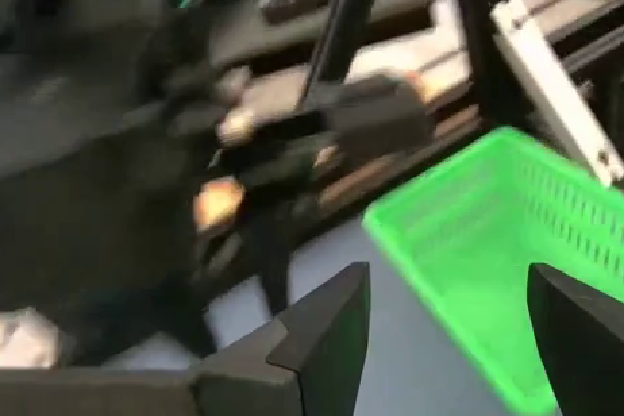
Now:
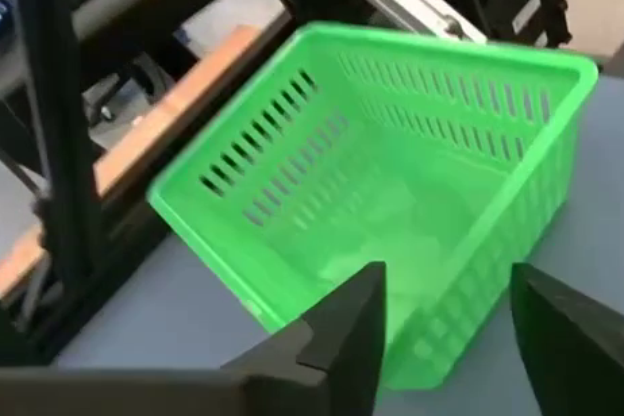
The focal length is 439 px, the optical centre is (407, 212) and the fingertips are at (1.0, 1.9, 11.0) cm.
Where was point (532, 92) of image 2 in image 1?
out of view
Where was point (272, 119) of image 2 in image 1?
[458, 187]
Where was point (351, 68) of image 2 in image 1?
[524, 171]
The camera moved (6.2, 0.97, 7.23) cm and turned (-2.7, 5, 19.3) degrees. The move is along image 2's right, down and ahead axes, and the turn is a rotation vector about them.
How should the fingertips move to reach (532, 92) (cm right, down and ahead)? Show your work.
Same point in image 1: out of view, so can't triangulate
Depth ~ 13.1 cm
Right of the camera = (x - centre x) * depth / focal length = (532 - 407) * 13.1 / 439 = 3.7 cm
Down from the camera = (y - centre y) * depth / focal length = (92 - 212) * 13.1 / 439 = -3.6 cm
Offset = (right, down, depth) - fingertips = (3.7, -3.6, 13.1) - (1.0, 1.9, 11.0) = (2.7, -5.5, 2.1) cm
If I closed now, would that point be between the fingertips? no
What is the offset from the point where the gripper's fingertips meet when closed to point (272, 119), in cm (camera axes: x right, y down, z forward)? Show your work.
Same point in image 1: (458, 187)
Lens distortion: small
Without the rotation = (458, 187) rotated by (2.7, -5, -19.3) degrees = (406, 158)
Disparity in x = 406 - 272 = 134 px
Pixels from centre = 406 - 407 = -1 px
Depth = (focal length * move right - pixels from centre * move ahead) / disparity = (439 * 6.2 - (-1) * 7.23) / 134 = (2721.8 - (-7.23)) / 134 = 2729.03 / 134 = 20.4 cm
Right of the camera = (x - centre x) * depth / focal length = (272 - 407) * 20.4 / 439 = -6.3 cm
Down from the camera = (y - centre y) * depth / focal length = (119 - 212) * 20.4 / 439 = -4.3 cm
Offset = (right, down, depth) - fingertips = (-6.3, -4.3, 20.4) - (1.0, 1.9, 11.0) = (-7.3, -6.2, 9.4) cm
If I closed now, would that point be between the fingertips? no
